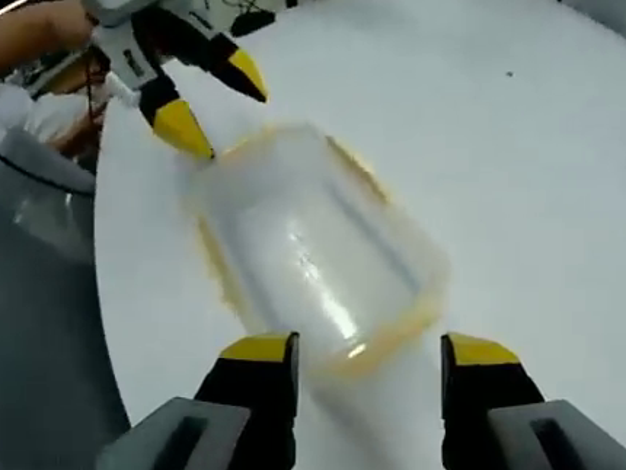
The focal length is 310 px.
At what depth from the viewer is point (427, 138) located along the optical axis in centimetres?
28.5

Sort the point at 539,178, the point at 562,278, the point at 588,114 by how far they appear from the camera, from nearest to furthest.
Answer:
the point at 562,278 → the point at 539,178 → the point at 588,114

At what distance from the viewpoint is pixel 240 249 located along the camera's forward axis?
26.4 centimetres

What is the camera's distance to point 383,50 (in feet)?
1.28

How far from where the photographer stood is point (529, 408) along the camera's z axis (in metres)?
0.05

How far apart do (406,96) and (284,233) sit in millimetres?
218

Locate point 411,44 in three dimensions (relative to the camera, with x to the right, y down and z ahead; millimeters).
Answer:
(143, -293, 390)

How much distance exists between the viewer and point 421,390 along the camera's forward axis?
0.18 m

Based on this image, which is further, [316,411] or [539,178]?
[539,178]

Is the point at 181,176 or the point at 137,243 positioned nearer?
the point at 137,243

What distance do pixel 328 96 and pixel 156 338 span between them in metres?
0.32

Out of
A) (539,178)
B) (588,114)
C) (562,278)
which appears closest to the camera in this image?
(562,278)

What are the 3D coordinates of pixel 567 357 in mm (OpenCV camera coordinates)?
(180, 100, 158)

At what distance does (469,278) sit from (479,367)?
15.1 centimetres

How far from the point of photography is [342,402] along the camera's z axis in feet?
0.62

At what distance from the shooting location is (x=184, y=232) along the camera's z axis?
0.29 metres

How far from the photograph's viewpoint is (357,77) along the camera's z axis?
36.1 centimetres

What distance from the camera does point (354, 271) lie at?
234mm

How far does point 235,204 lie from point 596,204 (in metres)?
0.36

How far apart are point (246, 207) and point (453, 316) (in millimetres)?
201

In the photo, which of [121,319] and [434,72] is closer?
[121,319]

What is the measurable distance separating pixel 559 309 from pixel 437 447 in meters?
0.14

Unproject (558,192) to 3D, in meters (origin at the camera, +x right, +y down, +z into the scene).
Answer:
(0.230, -0.034, 0.222)
